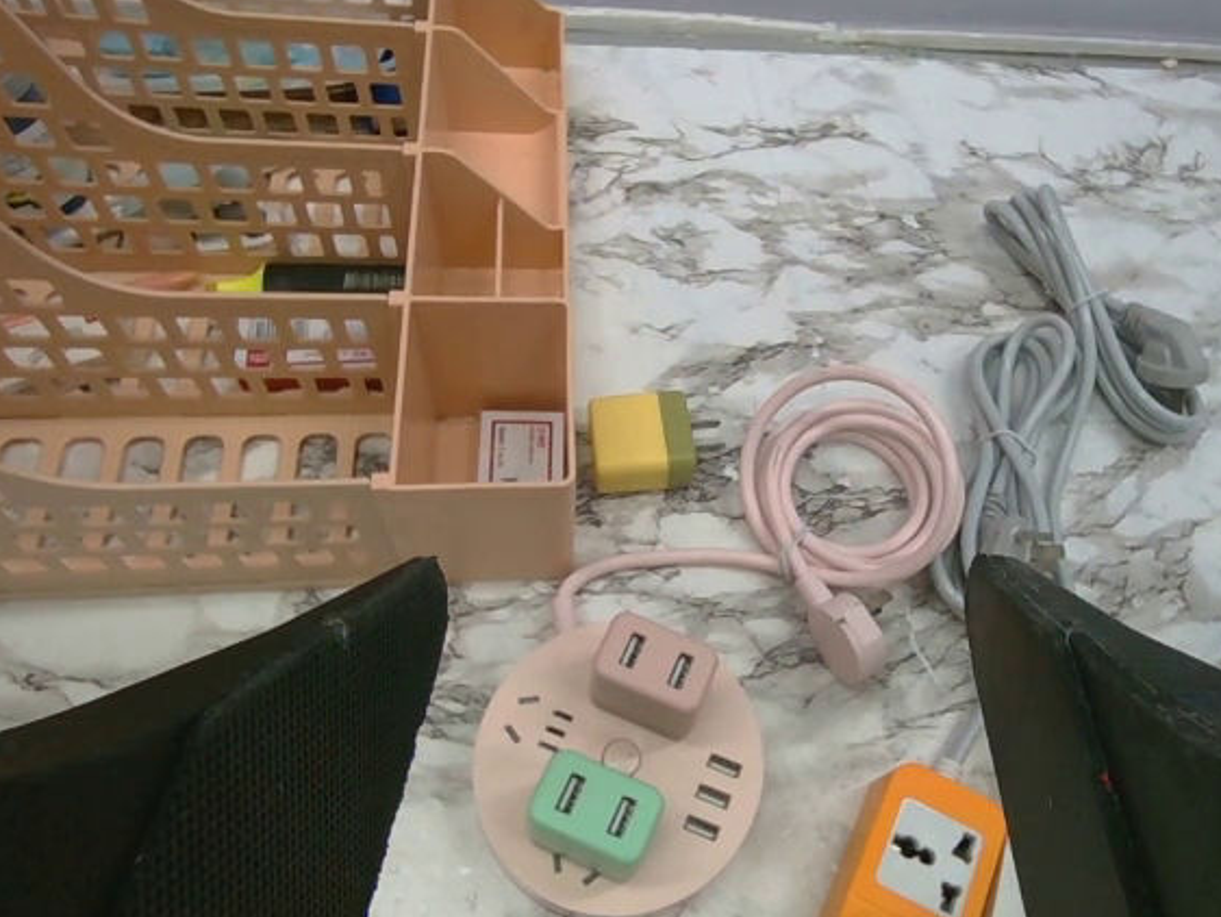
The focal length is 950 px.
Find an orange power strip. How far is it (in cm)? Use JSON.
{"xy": [917, 865], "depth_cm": 34.8}
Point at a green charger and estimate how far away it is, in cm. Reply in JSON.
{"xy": [592, 815], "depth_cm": 29.6}
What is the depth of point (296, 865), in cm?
9.9
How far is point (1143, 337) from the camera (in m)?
0.49
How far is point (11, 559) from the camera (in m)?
0.34
